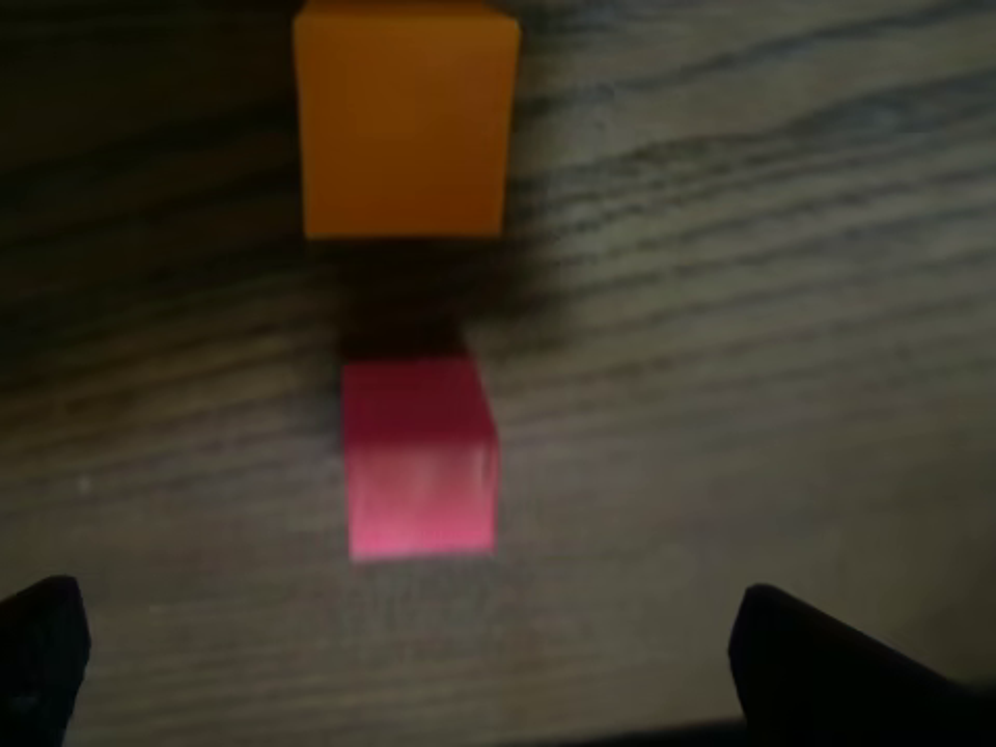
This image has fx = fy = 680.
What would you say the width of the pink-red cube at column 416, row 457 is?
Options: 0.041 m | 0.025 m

0.025 m

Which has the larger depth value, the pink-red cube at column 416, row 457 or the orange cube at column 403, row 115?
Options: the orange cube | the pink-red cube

the pink-red cube

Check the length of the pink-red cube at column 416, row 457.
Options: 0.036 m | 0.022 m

0.036 m

